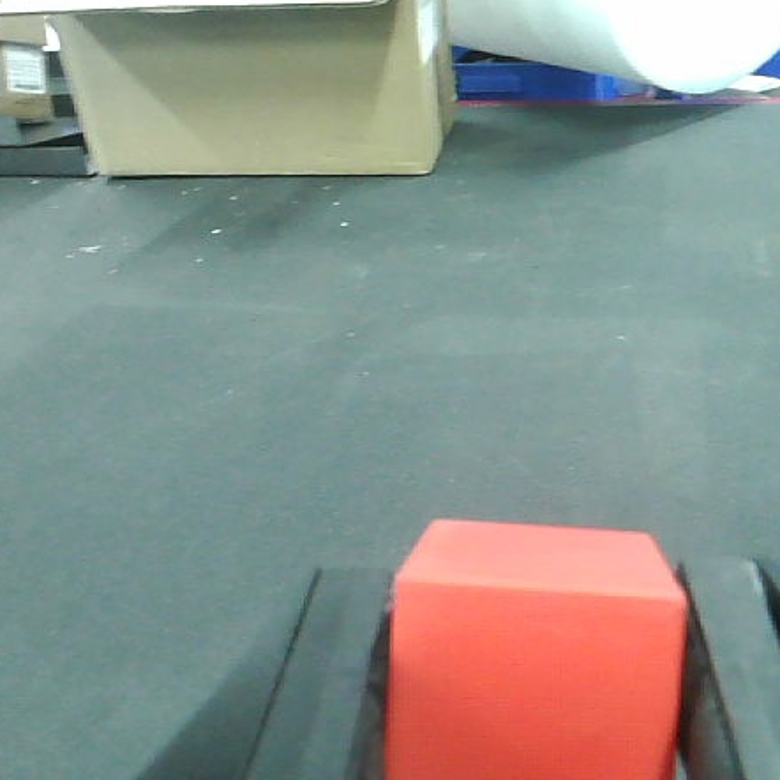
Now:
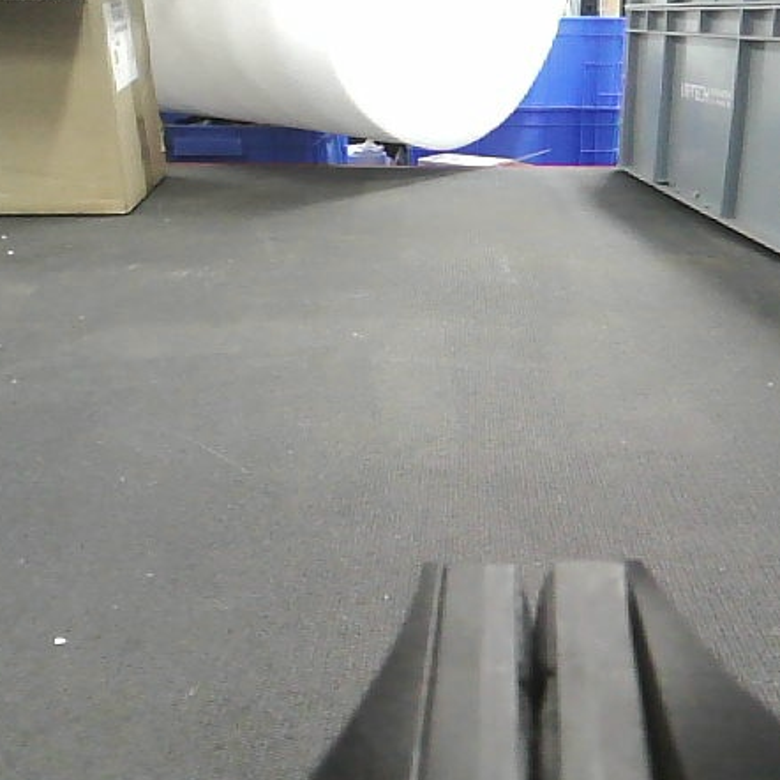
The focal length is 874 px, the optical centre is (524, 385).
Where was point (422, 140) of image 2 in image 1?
[687, 87]
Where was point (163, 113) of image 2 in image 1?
[453, 53]
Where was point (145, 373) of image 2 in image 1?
[458, 371]
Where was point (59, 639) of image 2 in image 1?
hidden
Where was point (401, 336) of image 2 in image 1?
[661, 340]
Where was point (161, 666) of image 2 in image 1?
hidden
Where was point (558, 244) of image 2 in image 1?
out of view
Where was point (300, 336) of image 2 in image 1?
[576, 335]
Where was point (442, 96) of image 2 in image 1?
[713, 39]
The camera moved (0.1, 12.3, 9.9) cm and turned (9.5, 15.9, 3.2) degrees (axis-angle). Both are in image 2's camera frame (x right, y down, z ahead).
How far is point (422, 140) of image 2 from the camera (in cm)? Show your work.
Match in image 1: (687, 87)
Lens distortion: small
Corrected for the turn = (687, 87) rotated by (-9.5, -15.9, -3.2) degrees = (428, 243)
Shift in y = 243 - 140 = 103 px
Pixels from centre = 243 - 385 = -142 px
Depth = (focal length × move down - pixels from centre × move ahead) / shift = (874 × 12.3 - (-142) × 9.9) / 103 = (10750.2 - (-1405.8)) / 103 = 12156 / 103 = 118.0 cm
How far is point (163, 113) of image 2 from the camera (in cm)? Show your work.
Match in image 1: (453, 53)
Lens distortion: small
Corrected for the turn = (453, 53) rotated by (-9.5, -15.9, -3.2) degrees = (191, 207)
Shift in y = 207 - 113 = 94 px
Pixels from centre = 207 - 385 = -178 px
Depth = (focal length × move down - pixels from centre × move ahead) / shift = (874 × 12.3 - (-178) × 9.9) / 94 = (10750.2 - (-1762.2)) / 94 = 12512.4 / 94 = 133.1 cm
